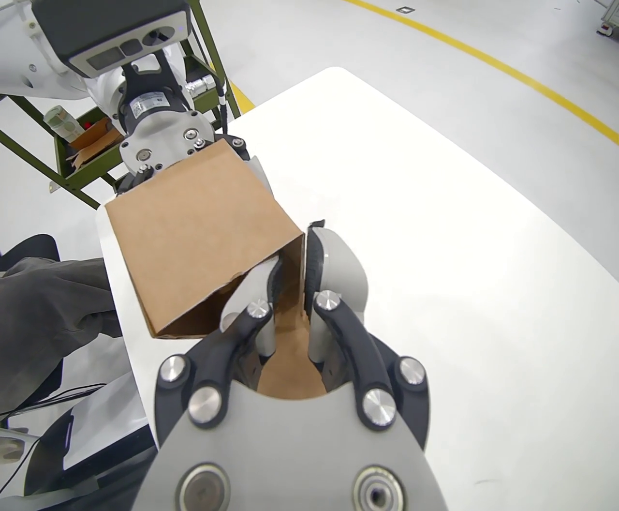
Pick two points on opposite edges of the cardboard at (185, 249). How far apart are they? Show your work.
True size ≈ 8.6 cm
Edge pixels: (128, 270), (285, 213)
Size in the image = √((285 − 128)² + (270 − 213)²) = 167 px
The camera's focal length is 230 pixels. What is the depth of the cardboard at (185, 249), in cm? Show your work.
Distance from the camera = focal length × true size / size in the image = 230 × 8.6 / 167 = 11.8 cm
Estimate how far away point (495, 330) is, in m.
0.265
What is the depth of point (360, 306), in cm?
9.6
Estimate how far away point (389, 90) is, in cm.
134.3
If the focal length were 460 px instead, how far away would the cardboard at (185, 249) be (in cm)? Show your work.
Distance from the camera = focal length × true size / size in the image = 460 × 8.6 / 167 = 23.7 cm
